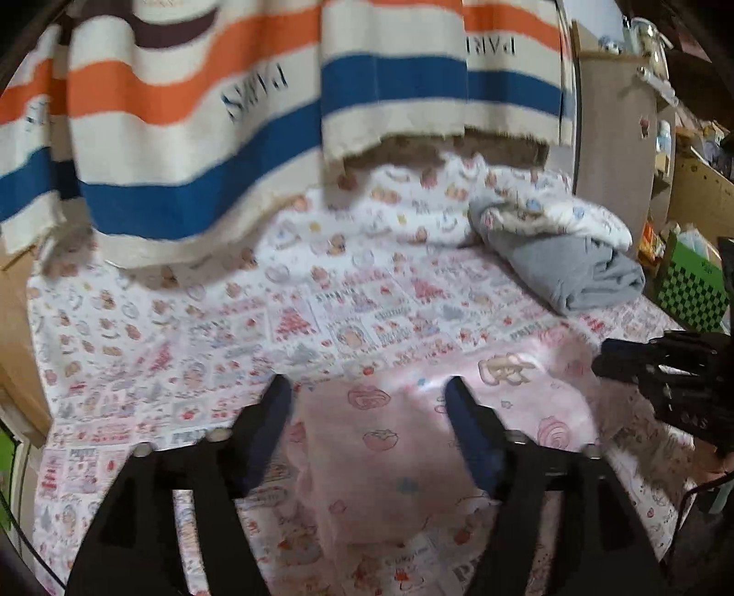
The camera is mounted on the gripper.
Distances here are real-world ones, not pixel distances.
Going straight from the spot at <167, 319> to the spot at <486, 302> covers 454 millimeters.
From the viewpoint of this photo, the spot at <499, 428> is 78 millimeters away.
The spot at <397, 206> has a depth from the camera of 397 millimeters.
